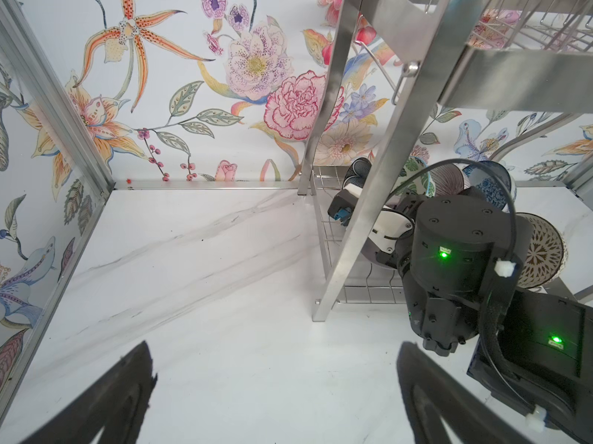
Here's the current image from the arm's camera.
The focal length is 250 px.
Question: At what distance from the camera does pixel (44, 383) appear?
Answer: Approximately 30.4 centimetres.

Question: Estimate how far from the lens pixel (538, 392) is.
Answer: It's roughly 18.9 centimetres from the lens.

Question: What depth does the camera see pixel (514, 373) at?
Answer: It's about 19.8 centimetres away.

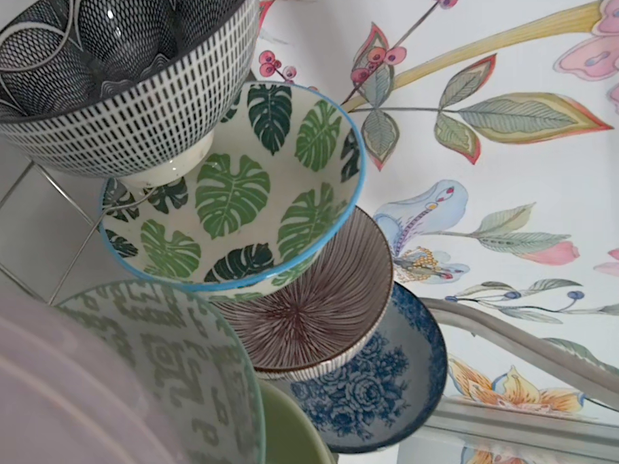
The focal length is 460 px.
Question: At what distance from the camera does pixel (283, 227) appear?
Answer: Approximately 23.5 centimetres.

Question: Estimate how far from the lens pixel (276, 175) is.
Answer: It's roughly 25.3 centimetres from the lens.

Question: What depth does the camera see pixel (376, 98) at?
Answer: It's about 36.3 centimetres away.

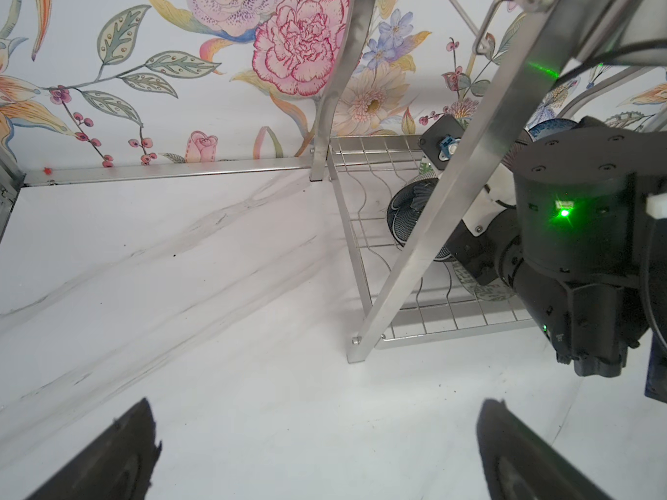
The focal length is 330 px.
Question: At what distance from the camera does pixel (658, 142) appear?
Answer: Approximately 16.2 centimetres.

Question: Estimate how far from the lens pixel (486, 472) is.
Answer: It's roughly 9.6 centimetres from the lens.

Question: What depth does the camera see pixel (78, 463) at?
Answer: It's about 7.0 centimetres away.

